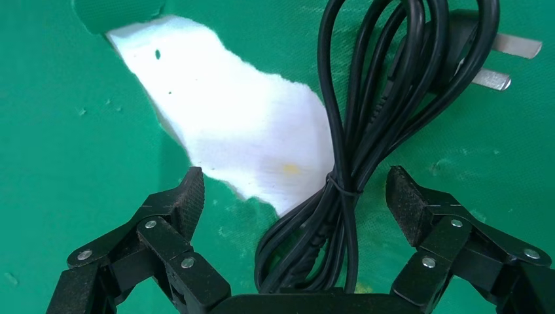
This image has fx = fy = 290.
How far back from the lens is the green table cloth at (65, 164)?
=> 211 millimeters
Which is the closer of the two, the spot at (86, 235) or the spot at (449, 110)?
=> the spot at (449, 110)
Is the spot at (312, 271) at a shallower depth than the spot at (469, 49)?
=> no
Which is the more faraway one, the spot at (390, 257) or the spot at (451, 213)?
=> the spot at (390, 257)
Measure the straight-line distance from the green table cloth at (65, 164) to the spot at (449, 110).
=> 258 millimeters
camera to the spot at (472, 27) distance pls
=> 110 millimeters
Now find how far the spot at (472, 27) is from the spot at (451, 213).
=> 74 millimeters
